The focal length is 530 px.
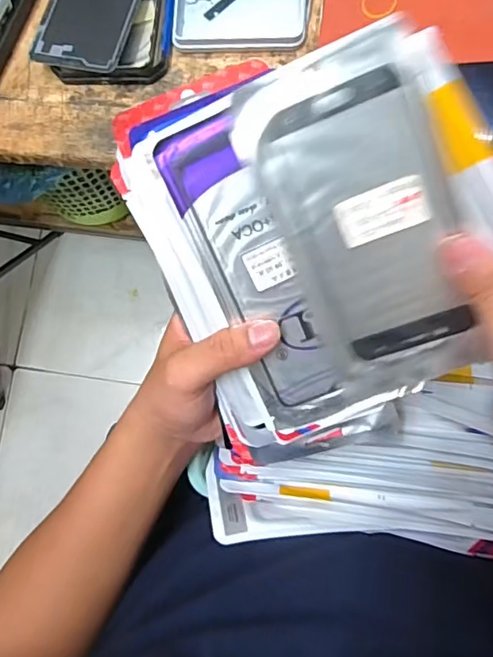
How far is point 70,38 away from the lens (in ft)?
1.211

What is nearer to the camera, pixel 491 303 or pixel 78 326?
pixel 491 303

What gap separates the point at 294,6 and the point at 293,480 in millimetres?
352

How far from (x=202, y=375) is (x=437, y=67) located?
19.8cm

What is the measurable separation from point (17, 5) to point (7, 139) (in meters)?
0.109

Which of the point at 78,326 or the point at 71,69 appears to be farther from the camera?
the point at 78,326

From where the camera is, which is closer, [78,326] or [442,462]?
[442,462]

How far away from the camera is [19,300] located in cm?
107.0

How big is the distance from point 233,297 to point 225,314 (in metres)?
0.011

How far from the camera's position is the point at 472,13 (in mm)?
380

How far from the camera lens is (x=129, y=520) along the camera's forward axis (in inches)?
14.39

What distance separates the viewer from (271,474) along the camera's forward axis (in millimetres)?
385

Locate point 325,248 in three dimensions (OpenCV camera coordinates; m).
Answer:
(0.041, -0.046, 0.291)

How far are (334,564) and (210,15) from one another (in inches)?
15.82

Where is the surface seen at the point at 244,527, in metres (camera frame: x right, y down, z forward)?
(-0.005, 0.130, 0.369)

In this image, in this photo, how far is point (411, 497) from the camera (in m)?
0.386

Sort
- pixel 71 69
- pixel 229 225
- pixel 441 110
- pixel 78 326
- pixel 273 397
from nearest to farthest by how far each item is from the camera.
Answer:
1. pixel 441 110
2. pixel 229 225
3. pixel 273 397
4. pixel 71 69
5. pixel 78 326

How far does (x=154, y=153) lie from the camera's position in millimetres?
273

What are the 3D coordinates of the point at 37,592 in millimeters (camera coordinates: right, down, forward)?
(-142, 173, 356)

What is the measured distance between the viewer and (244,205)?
0.285 metres

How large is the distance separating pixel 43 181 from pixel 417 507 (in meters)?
0.558

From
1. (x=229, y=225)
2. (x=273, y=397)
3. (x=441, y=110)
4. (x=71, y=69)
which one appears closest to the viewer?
(x=441, y=110)

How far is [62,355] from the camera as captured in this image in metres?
1.090
